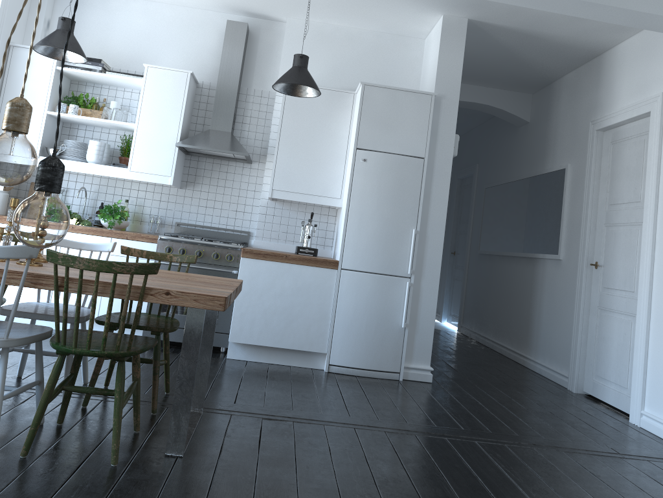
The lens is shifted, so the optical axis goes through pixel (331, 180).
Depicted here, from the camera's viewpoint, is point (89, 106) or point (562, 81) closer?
point (89, 106)

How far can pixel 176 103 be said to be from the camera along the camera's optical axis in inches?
200

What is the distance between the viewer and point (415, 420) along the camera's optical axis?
11.5 feet

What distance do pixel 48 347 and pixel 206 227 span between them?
170cm

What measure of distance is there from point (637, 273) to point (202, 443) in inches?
140

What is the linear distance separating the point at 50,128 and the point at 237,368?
8.99ft

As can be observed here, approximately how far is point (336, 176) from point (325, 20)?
1566 mm

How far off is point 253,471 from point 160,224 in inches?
126

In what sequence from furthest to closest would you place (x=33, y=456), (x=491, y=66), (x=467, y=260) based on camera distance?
(x=467, y=260)
(x=491, y=66)
(x=33, y=456)

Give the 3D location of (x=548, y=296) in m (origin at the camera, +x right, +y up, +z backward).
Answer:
(2.19, -1.16, -5.77)

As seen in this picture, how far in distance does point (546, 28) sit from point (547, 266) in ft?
7.92

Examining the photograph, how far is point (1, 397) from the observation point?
2.30 meters

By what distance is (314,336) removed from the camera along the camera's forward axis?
4.53 m

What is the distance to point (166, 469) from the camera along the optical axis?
2341 millimetres

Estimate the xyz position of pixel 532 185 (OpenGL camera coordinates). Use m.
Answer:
(2.28, -0.05, -6.46)

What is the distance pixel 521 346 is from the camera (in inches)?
244

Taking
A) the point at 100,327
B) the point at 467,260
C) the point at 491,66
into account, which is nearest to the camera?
the point at 100,327

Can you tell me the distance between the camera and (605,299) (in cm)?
486

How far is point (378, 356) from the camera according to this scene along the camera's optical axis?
14.9 ft

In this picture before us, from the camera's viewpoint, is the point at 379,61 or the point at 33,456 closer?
the point at 33,456

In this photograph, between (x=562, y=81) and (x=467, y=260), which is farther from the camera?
(x=467, y=260)

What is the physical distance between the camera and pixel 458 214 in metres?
9.32

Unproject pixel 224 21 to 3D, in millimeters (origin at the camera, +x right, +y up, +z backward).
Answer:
(-1051, 1559, -5590)
